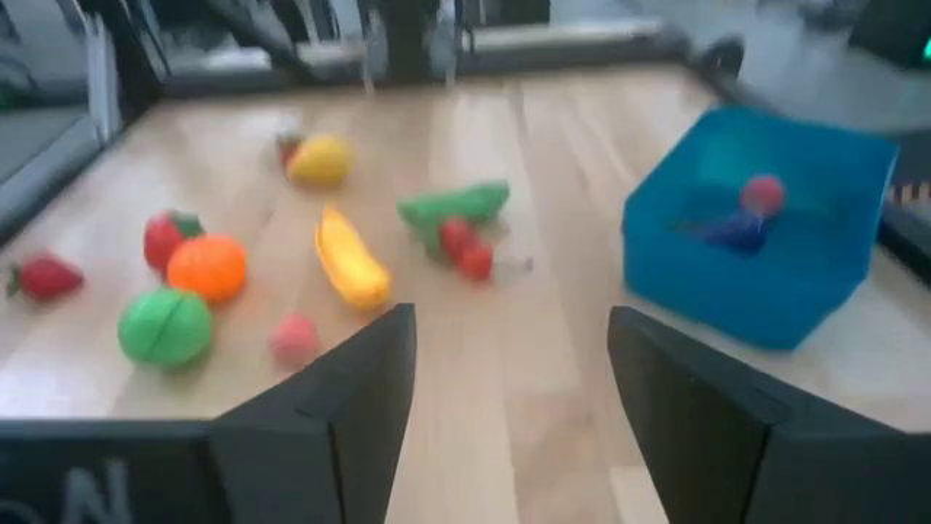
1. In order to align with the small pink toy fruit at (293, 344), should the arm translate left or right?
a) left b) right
a
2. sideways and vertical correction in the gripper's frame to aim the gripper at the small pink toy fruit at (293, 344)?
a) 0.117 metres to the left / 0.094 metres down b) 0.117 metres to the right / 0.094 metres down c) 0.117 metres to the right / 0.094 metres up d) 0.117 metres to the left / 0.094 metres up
a
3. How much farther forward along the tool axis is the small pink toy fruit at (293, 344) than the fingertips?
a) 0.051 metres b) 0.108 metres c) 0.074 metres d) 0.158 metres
d
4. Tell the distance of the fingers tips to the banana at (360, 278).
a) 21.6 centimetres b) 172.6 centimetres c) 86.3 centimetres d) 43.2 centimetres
a
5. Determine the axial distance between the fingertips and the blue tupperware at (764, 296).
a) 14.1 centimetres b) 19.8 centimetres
a
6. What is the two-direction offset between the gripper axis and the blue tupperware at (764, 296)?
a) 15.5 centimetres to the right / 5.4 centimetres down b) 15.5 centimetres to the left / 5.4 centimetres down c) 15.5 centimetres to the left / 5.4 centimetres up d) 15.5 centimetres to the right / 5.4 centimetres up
a
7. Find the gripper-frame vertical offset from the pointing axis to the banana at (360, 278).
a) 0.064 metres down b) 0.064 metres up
a
